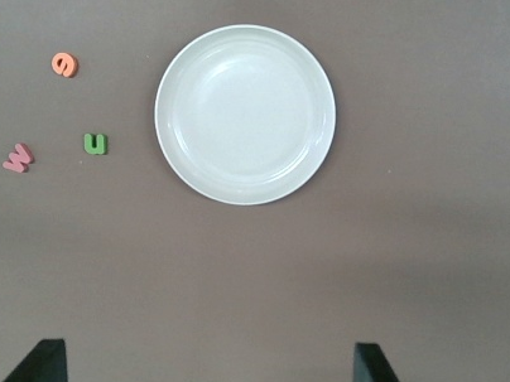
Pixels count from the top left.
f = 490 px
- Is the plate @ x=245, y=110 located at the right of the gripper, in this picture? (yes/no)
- Yes
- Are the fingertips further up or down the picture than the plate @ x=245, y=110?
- In the picture, the fingertips appear further down.
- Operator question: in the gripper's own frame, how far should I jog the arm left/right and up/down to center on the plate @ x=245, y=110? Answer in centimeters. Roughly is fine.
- It's 1 cm to the right and 9 cm up.
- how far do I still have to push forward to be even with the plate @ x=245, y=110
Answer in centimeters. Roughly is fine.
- I'd say 40 cm.
